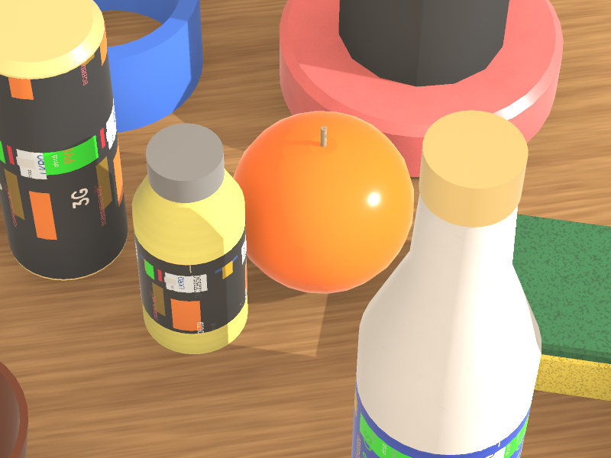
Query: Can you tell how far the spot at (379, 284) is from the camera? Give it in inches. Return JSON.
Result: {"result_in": 28.9}
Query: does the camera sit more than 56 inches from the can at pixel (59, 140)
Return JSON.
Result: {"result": false}
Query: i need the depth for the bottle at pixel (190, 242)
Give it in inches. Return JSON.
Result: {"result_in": 25.7}
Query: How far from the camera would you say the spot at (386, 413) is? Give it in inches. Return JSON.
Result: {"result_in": 21.3}
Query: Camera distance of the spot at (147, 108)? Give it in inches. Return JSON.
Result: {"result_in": 30.9}
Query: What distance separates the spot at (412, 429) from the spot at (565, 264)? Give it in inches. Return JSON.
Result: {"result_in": 7.3}
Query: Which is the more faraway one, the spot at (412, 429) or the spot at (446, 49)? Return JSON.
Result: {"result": "spot at (446, 49)"}
